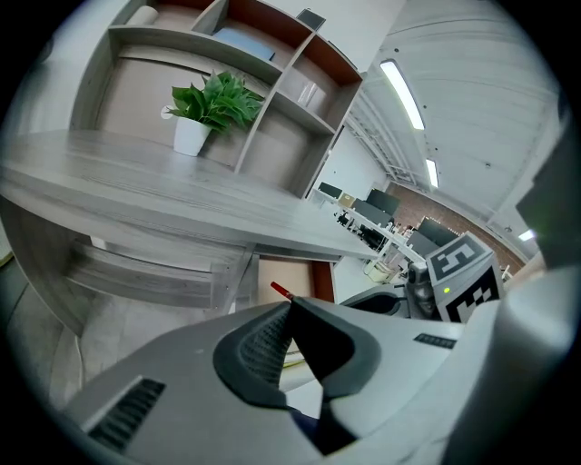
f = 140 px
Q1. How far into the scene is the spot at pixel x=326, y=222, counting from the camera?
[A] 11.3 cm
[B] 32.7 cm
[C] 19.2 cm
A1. [B]

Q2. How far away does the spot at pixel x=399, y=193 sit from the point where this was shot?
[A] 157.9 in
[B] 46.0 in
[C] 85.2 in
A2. [A]

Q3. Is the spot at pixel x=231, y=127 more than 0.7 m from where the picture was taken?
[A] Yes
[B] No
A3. [B]

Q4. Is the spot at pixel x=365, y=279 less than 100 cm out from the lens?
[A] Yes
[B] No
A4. [B]

